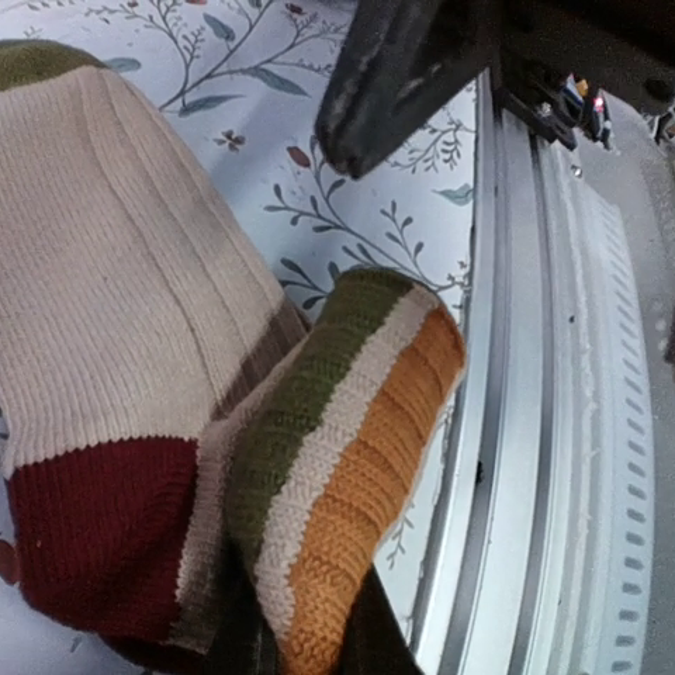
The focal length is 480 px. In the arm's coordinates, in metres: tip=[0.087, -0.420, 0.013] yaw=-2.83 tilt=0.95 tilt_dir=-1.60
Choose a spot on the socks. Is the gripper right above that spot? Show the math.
Socks: at (87, 281)
Spot straight below the gripper: (309, 573)
Offset right in the picture ≈ -0.054 m
Offset up in the picture ≈ 0.063 m
Picture right, in the arm's axes = (cos(yaw), sin(yaw)) = (cos(-2.83), sin(-2.83)) = (-0.952, -0.307)
Picture up, in the arm's axes = (-sin(yaw), cos(yaw)) = (0.307, -0.952)
Move = offset right × picture right + offset up × picture up = -0.054 × (-0.952, -0.307) + 0.063 × (0.307, -0.952) = (0.071, -0.043) m
New position = tip + move = (0.087, -0.420) + (0.071, -0.043) = (0.158, -0.463) m
Length of the move = √(0.071² + (-0.043)²) = 0.083 m
Lined up (within 0.02 m)? 0.083 ≥ 0.02, so no
